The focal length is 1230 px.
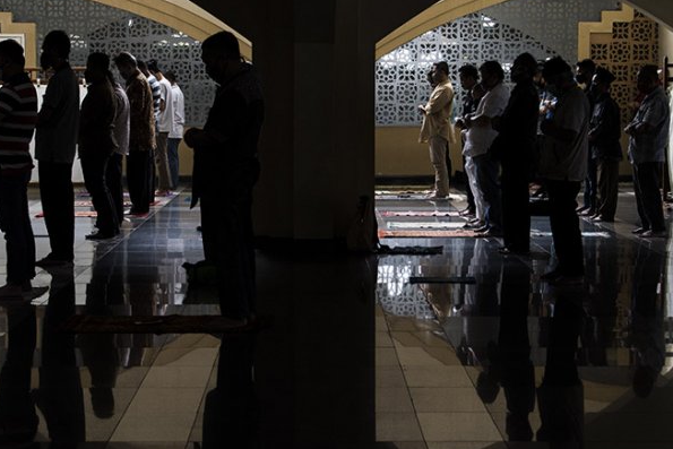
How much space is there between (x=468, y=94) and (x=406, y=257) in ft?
11.3

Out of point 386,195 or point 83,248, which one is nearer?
point 83,248

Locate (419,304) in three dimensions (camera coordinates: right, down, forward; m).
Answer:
(0.49, 0.48, 7.32)

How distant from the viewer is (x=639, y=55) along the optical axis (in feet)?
59.4

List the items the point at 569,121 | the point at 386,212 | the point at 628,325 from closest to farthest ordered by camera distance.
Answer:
the point at 628,325 < the point at 569,121 < the point at 386,212

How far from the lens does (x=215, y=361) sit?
5.74 meters

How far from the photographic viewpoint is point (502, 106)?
34.7ft

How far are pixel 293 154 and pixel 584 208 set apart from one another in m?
4.36

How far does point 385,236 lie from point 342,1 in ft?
7.17

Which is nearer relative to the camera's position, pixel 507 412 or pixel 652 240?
pixel 507 412

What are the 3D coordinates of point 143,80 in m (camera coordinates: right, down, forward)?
(-1.91, -1.42, 12.15)

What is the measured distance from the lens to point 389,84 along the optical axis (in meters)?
18.6

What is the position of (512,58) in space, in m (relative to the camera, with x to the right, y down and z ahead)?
(2.58, -2.43, 18.12)

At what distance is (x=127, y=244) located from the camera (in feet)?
33.0

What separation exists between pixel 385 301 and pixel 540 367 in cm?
190

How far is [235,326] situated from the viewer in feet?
21.1

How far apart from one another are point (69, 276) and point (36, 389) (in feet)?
10.4

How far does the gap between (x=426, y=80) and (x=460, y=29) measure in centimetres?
90

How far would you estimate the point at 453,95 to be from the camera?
1469cm

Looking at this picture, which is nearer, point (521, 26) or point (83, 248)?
point (83, 248)

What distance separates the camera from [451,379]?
214 inches

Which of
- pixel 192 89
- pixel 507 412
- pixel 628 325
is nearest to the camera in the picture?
pixel 507 412

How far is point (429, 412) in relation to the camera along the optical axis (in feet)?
16.0
